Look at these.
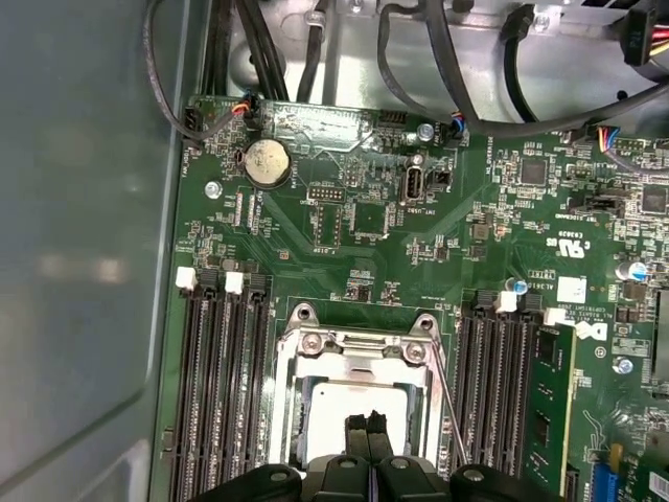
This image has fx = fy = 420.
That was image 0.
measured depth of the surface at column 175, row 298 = 186 mm.
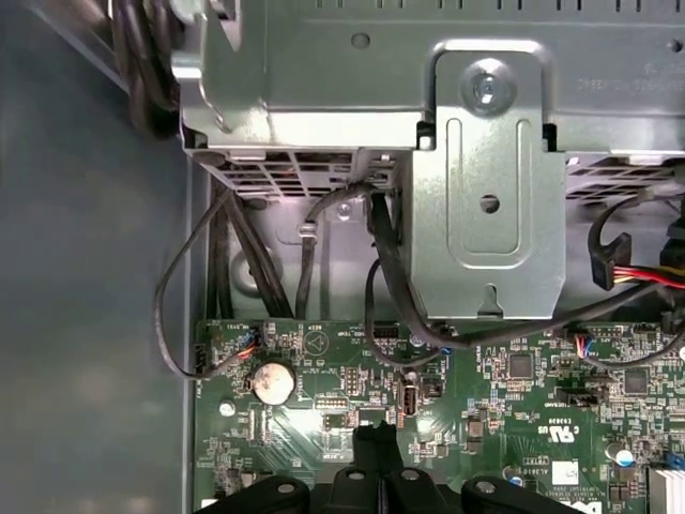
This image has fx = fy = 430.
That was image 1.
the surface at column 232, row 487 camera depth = 208 mm.
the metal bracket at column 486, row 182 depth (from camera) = 131 mm.
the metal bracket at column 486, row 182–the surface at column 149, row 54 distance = 105 mm.
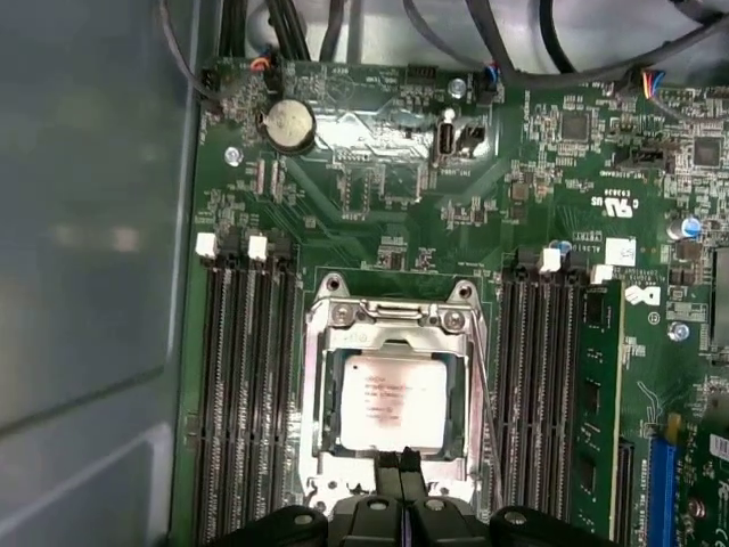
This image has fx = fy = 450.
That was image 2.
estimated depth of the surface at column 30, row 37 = 102 mm.
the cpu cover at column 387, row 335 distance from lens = 185 mm.
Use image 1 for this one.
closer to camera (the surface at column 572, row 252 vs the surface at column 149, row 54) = The surface at column 149, row 54.
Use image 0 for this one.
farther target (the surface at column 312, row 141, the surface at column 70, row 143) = The surface at column 312, row 141.
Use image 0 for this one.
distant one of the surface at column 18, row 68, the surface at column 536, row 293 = The surface at column 536, row 293.
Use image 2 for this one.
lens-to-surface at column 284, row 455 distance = 189 mm.
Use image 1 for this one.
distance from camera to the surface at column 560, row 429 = 209 mm.
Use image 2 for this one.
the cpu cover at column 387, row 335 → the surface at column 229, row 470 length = 87 mm.
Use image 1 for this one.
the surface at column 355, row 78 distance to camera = 133 mm.
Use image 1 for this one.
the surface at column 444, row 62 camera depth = 132 mm.
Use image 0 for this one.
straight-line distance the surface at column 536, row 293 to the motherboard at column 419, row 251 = 57 mm.
